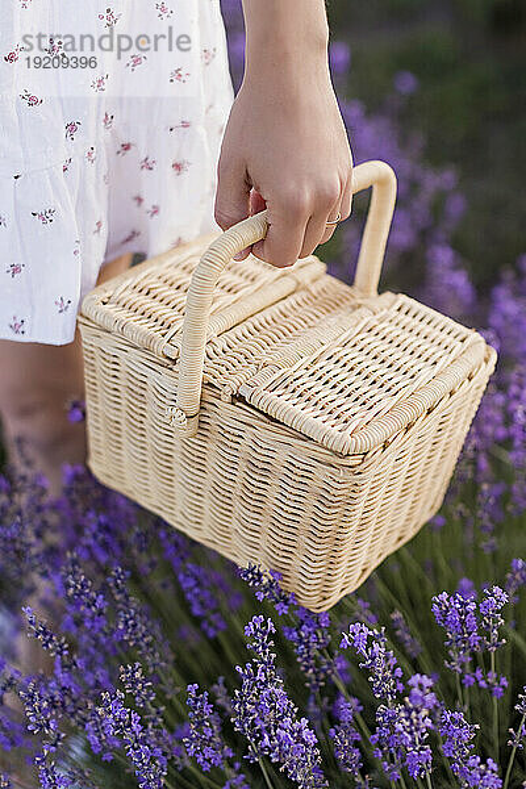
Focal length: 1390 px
Input: What's the actual width across the wicker picnic basket at (280, 403)? Tell me briefly.
Output: Approximately 0.245 m.
Input: Width across the woven basket lid at (295, 335), please. Tell me briefly.
Output: It measures about 0.160 m.
Input: Report the depth value at the basket handle at (250, 237). Tell me briefly.
Output: The basket handle at (250, 237) sits about 0.755 m away.
Input: At what distance from the camera does the wicker picnic basket at (280, 403) appear? Tell me briefly.
Output: About 0.778 m.
Input: Compute the real length of the basket handle at (250, 237). Tell me briefly.
Output: Estimated 0.183 m.
